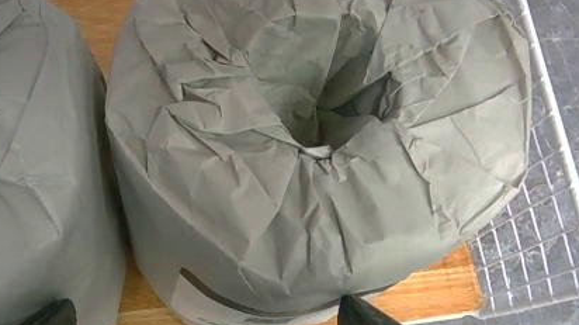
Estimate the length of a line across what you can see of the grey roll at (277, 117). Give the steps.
Actual size ≈ 10.5 cm
Edge pixels: (114, 154), (527, 63)
Apparent size = √((527 − 114)² + (154 − 63)²) = 423 px
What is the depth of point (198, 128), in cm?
12.3
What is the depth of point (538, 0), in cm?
29.9
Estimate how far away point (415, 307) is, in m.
0.236
